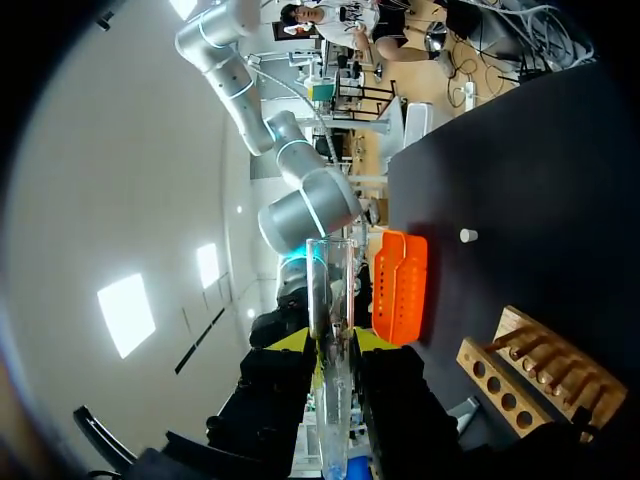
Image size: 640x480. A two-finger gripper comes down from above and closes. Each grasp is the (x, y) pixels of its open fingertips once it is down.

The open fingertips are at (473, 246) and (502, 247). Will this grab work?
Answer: No

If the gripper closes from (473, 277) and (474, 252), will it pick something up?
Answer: No

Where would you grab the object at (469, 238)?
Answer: [[472, 222], [472, 248]]

